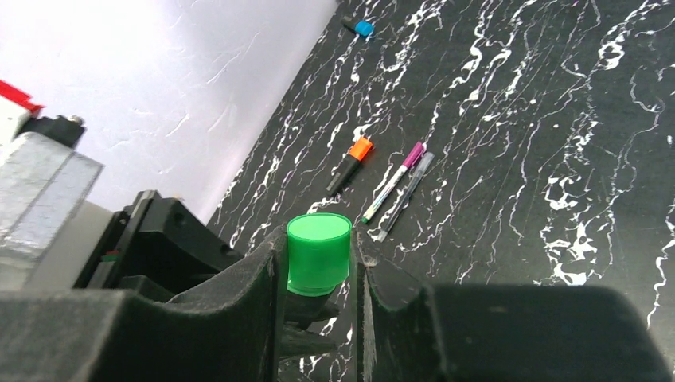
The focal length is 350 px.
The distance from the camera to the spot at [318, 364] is 44.1 cm.
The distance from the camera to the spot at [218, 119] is 70.5 cm.
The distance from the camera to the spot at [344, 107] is 63.6 cm.
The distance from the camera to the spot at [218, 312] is 6.4 cm.
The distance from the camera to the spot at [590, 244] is 34.2 cm.
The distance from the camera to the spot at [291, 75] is 77.7 cm.
